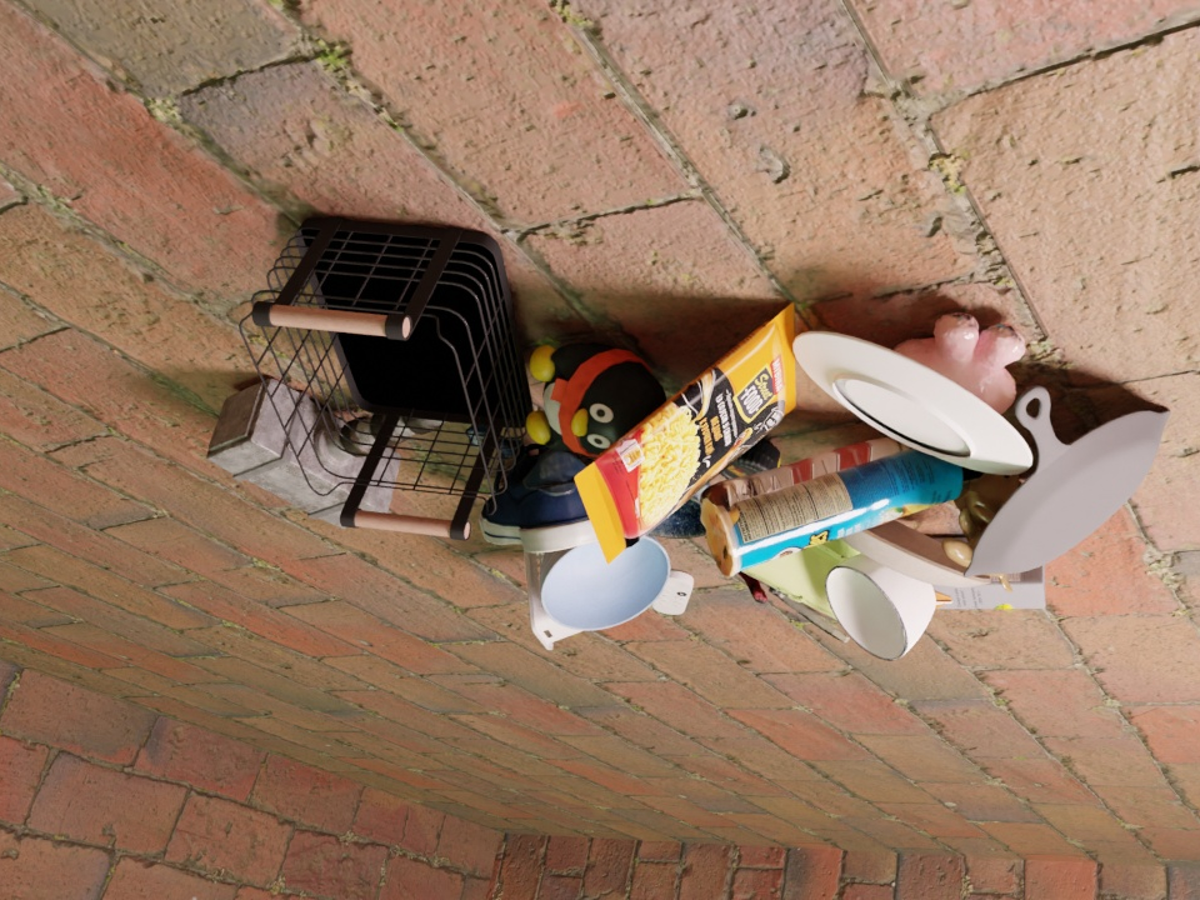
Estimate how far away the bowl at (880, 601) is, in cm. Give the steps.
Endpoints: (825, 578), (929, 623)
True size ≈ 11.7 cm
Size in the image = sqrt((929 - 825)^2 + (623 - 578)^2) = 113 px
Focal length ≈ 1150 px
Depth = focal length * true size / size in the image = 1150 * 11.7 / 113 = 119.1 cm
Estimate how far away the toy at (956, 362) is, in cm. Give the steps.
Endpoints: (901, 343), (1009, 407)
True size ≈ 9.8 cm
Size in the image = sqrt((1009 - 901)^2 + (407 - 343)^2) = 126 px
Depth = focal length * true size / size in the image = 1150 * 9.8 / 126 = 89.4 cm
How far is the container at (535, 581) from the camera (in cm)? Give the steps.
Endpoints: (539, 553), (552, 649)
True size ≈ 11.7 cm
Size in the image = sqrt((552 - 539)^2 + (649 - 553)^2) = 97 px
Depth = focal length * true size / size in the image = 1150 * 11.7 / 97 = 138.7 cm
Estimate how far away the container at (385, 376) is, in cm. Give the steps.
Endpoints: (383, 219), (385, 531)
True size ≈ 24.6 cm
Size in the image = sqrt((385 - 383)^2 + (531 - 219)^2) = 312 px
Depth = focal length * true size / size in the image = 1150 * 24.6 / 312 = 90.7 cm
